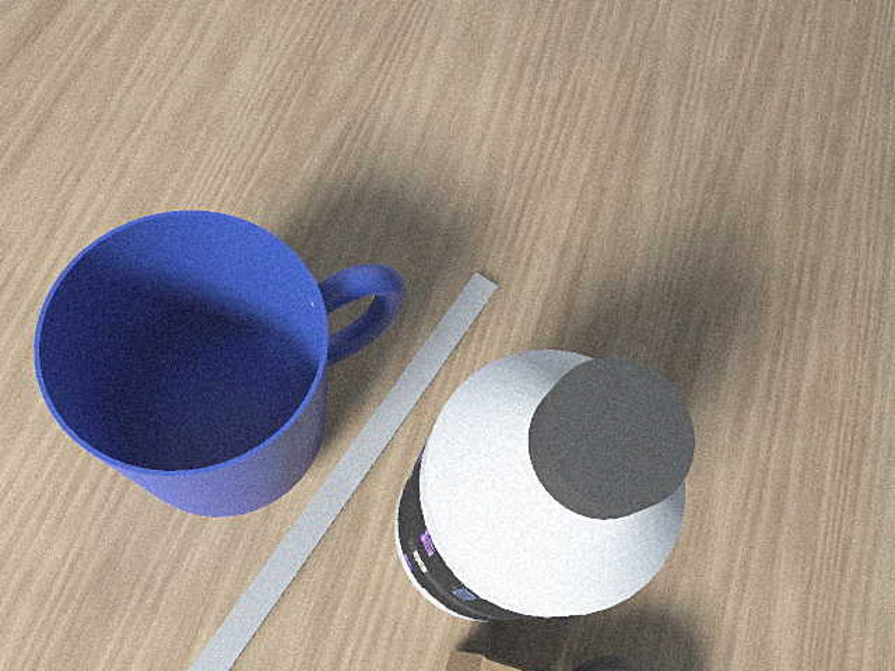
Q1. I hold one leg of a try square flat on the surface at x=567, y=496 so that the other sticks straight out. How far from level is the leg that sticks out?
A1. 1 degree.

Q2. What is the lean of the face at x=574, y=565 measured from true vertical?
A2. 33 degrees.

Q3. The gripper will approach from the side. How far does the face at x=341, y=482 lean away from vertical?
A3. 90 degrees.

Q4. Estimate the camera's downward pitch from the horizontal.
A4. 68 degrees.

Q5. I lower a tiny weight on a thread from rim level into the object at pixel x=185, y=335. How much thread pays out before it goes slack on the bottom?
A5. 8.1 cm.

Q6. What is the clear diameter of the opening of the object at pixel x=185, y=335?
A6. 7.2 cm.

